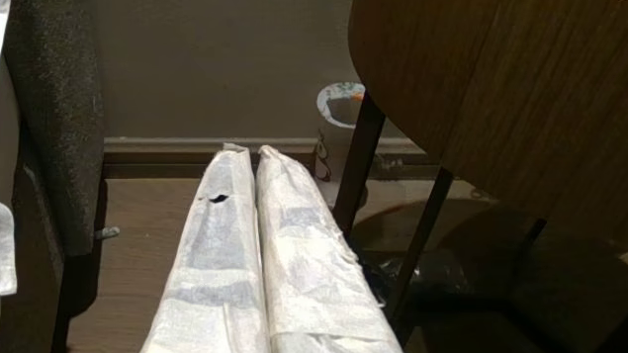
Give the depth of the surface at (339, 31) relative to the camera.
88.2cm
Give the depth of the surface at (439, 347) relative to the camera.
86.9cm
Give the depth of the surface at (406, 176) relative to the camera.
108.1cm
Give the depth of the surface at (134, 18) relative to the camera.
82.1cm
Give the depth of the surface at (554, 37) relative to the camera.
36.8cm
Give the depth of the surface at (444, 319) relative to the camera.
89.9cm
